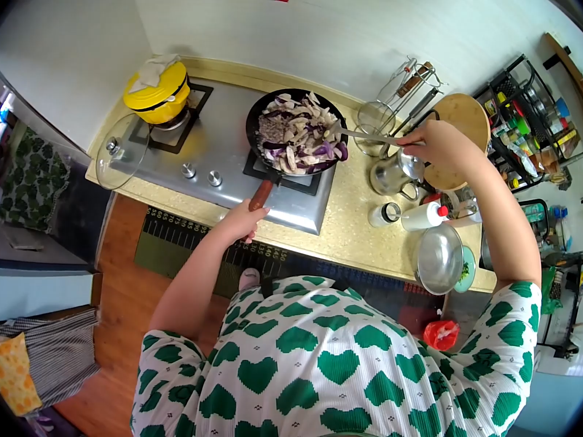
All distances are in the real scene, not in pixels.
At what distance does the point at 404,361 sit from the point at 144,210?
5.491 ft

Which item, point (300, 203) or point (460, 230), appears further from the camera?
point (460, 230)

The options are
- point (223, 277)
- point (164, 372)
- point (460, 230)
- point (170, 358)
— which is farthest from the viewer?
point (223, 277)

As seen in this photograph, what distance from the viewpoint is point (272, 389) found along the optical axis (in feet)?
0.61

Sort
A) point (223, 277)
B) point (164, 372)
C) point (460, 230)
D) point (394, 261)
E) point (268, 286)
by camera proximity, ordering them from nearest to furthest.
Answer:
point (164, 372)
point (268, 286)
point (394, 261)
point (460, 230)
point (223, 277)

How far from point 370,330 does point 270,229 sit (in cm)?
44.6

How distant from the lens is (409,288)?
1.56 meters

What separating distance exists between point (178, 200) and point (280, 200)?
1.026 feet

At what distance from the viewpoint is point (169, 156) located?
655 millimetres

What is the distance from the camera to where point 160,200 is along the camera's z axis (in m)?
0.61

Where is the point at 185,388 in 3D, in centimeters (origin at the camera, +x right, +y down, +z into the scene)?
(-12.5, 20.4, 18.7)

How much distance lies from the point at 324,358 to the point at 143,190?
688mm

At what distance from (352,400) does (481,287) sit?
3.348 feet

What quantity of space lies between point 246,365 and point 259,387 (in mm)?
35

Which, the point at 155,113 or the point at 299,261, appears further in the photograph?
the point at 299,261

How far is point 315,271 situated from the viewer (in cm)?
150.6

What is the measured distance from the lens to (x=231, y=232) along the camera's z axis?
421 mm

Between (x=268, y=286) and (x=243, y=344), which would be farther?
(x=268, y=286)

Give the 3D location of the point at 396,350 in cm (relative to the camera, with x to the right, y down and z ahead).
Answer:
(12.9, 16.5, 22.3)

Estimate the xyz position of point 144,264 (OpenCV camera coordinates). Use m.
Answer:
(-0.997, 0.321, 1.268)

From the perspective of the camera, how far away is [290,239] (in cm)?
65.8

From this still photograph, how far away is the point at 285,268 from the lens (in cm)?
146.9

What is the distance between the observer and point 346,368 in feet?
0.68
